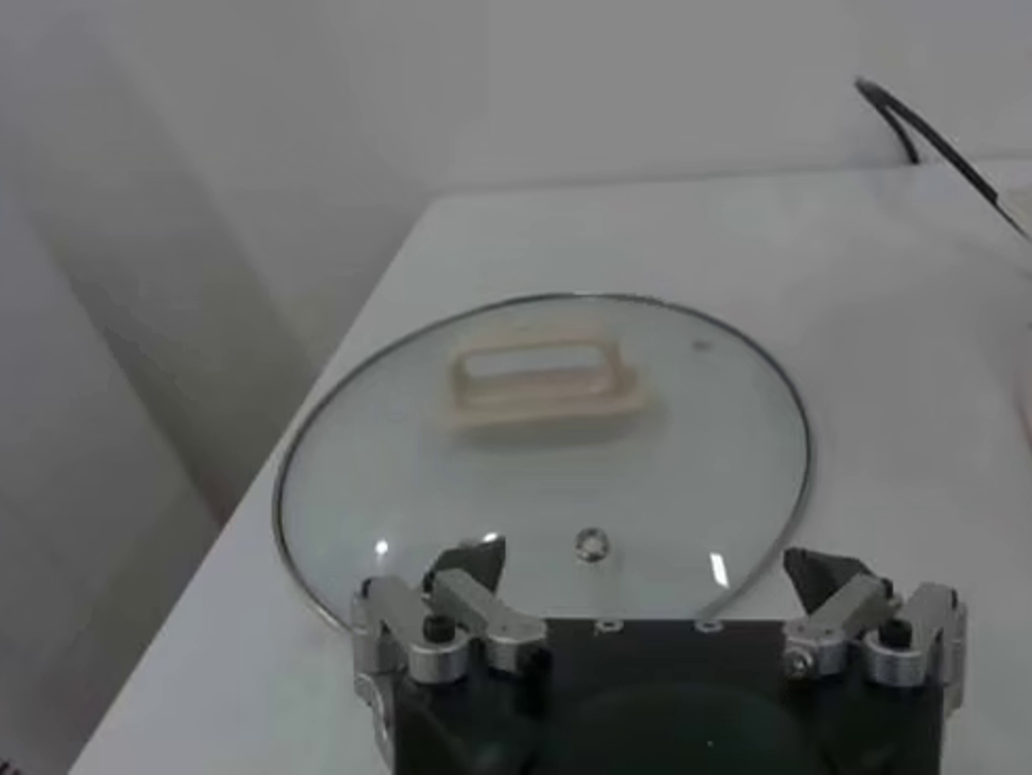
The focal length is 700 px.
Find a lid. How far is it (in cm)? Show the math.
Position in the image: (580, 426)
Edges: (283, 463), (812, 451)
Span in pixels = √((812 − 283)² + (463 − 451)²) = 529 px
Physical span ≈ 27.6 cm
Depth = focal length × physical span ÷ span in pixels = 700 × 27.6 ÷ 529 = 36.5 cm
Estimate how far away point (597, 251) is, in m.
0.54
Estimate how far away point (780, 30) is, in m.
0.56
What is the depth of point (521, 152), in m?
0.63
